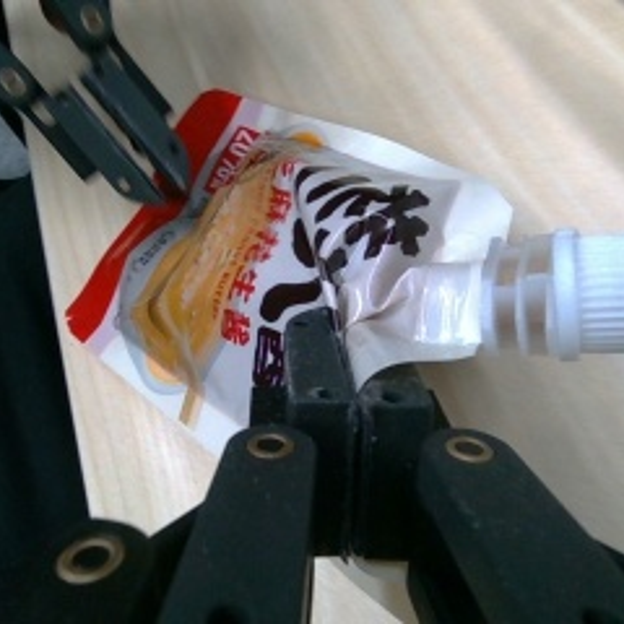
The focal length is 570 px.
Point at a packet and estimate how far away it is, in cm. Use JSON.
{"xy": [323, 219], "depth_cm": 11.2}
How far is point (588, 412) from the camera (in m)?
0.121
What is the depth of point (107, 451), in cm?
16.4
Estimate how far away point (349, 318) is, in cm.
9.6
